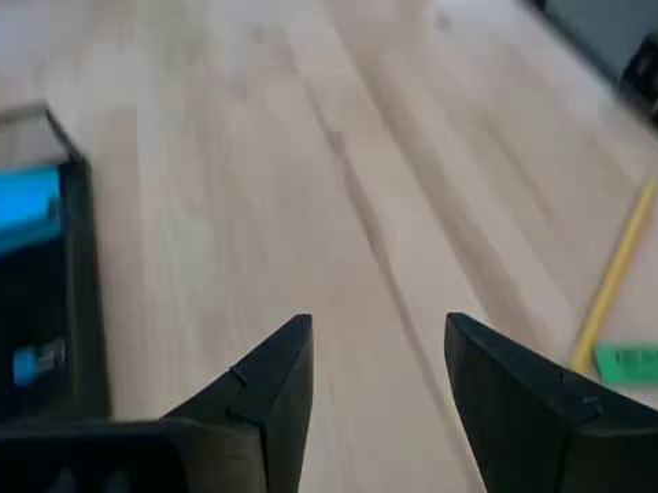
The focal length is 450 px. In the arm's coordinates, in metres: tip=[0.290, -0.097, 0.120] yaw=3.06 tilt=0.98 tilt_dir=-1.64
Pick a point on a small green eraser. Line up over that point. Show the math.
Small green eraser: pixel (644, 364)
Spot straight below the gripper: (363, 450)
Error right in the picture ≈ 0.147 m
Error up in the picture ≈ 0.038 m
Picture right, in the arm's axes = (cos(yaw), sin(yaw)) = (cos(3.06), sin(3.06)) = (-0.997, 0.082)
Picture up, in the arm's axes = (-sin(yaw), cos(yaw)) = (-0.082, -0.997)
Move = error right · picture right + error up · picture up = 0.147 · (-0.997, 0.082) + 0.038 · (-0.082, -0.997) = (-0.150, -0.026) m
New position = tip + move = (0.290, -0.097) + (-0.150, -0.026) = (0.140, -0.123) m
Length of the move = √((-0.150)² + (-0.026)²) = 0.152 m
Already lined up (within 0.02 m)? 0.152 ≥ 0.02, so no
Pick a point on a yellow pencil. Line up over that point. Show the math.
Yellow pencil: pixel (614, 278)
Spot straight below the gripper: (363, 450)
Error right in the picture ≈ 0.151 m
Error up in the picture ≈ 0.092 m
Picture right, in the arm's axes = (cos(yaw), sin(yaw)) = (cos(3.06), sin(3.06)) = (-0.997, 0.082)
Picture up, in the arm's axes = (-sin(yaw), cos(yaw)) = (-0.082, -0.997)
Move = error right · picture right + error up · picture up = 0.151 · (-0.997, 0.082) + 0.092 · (-0.082, -0.997) = (-0.158, -0.079) m
New position = tip + move = (0.290, -0.097) + (-0.158, -0.079) = (0.132, -0.176) m
Length of the move = √((-0.158)² + (-0.079)²) = 0.177 m
Already lined up (within 0.02 m)? 0.177 ≥ 0.02, so no
